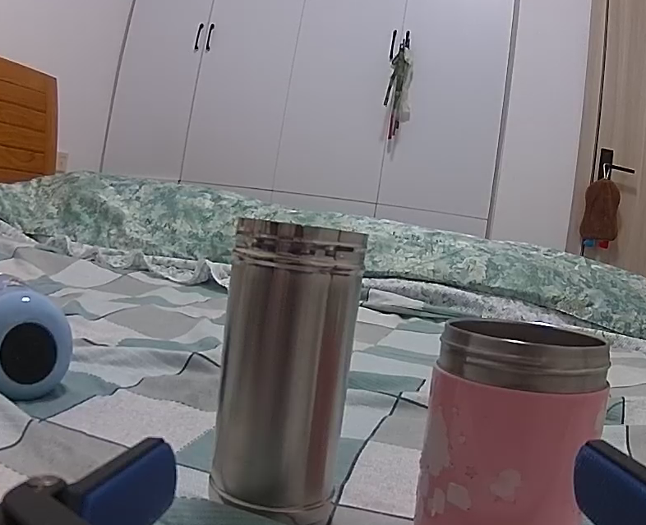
Checking point [102, 383] against point [293, 517], the one with less depth is point [293, 517].
Relative to point [556, 457], point [639, 204] is further back by 72.6 inches.
The distance from the camera to point [6, 223] is 51.6 inches.
Seen from the camera, point [211, 236] lies at a depth of 51.7 inches.
Point [514, 307] sits 40.9 inches from the camera.
